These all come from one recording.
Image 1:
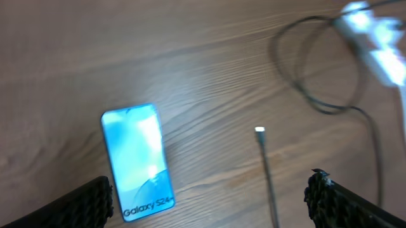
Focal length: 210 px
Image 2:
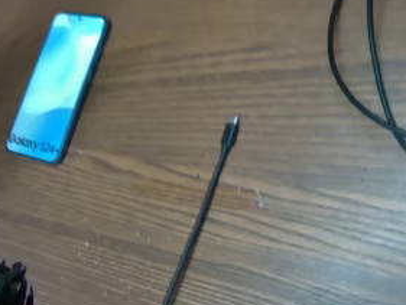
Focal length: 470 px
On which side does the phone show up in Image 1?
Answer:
left
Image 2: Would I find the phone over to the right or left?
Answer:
left
